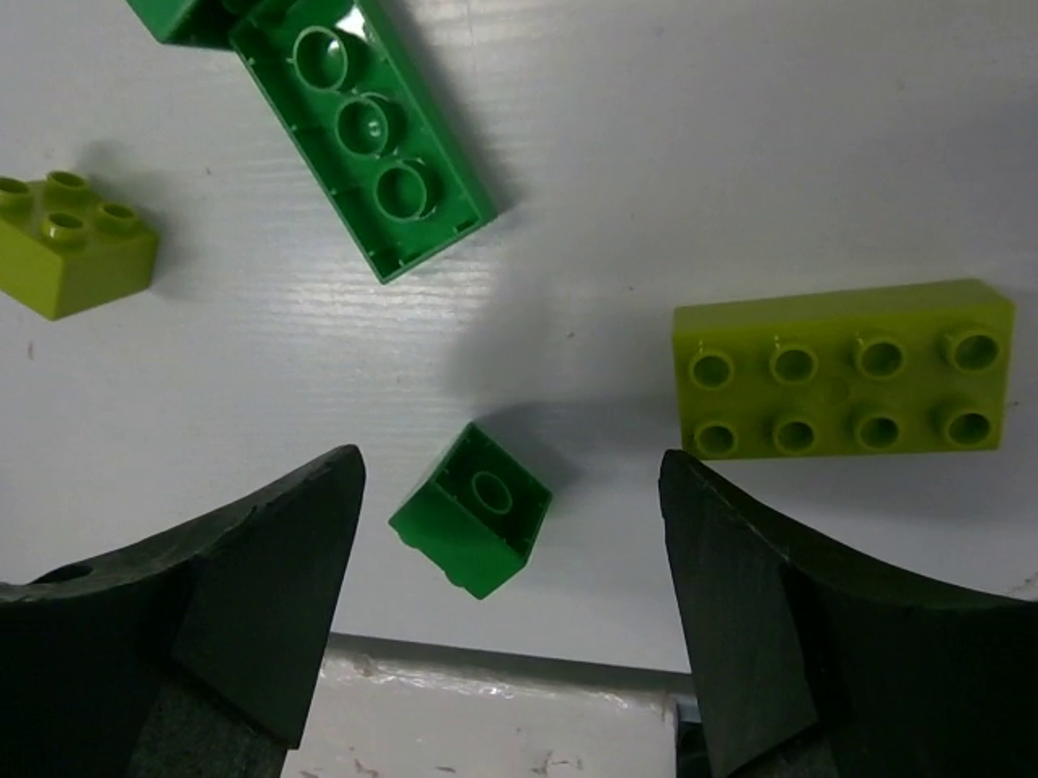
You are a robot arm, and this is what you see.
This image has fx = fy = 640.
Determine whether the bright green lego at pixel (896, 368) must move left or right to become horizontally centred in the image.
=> Left.
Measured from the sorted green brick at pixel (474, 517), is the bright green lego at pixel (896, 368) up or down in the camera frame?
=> Up.
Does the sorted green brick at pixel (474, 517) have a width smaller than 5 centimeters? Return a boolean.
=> True
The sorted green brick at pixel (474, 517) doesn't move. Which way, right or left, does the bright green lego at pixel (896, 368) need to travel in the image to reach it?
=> Left.
